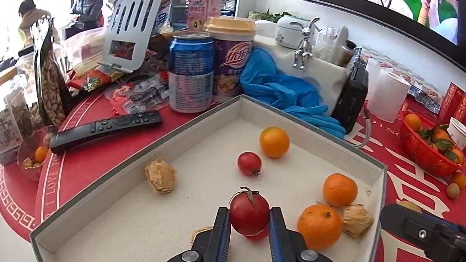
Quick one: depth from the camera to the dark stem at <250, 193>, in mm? That's 118 mm.
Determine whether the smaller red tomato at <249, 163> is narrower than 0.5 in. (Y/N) N
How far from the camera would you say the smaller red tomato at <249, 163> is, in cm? 20.9 cm from the camera.
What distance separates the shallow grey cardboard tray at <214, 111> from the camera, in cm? Its depth is about 24.9 cm.
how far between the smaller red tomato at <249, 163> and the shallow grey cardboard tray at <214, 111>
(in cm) The distance is about 8.3 cm.
